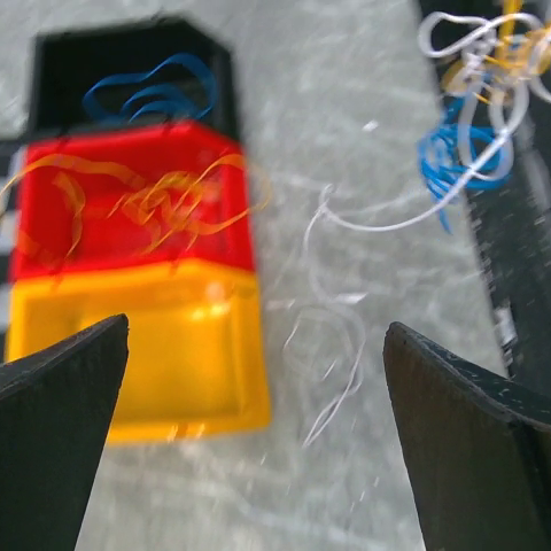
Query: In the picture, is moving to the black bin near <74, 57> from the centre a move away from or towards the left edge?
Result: Towards
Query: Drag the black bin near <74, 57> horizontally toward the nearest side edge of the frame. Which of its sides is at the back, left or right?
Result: Right
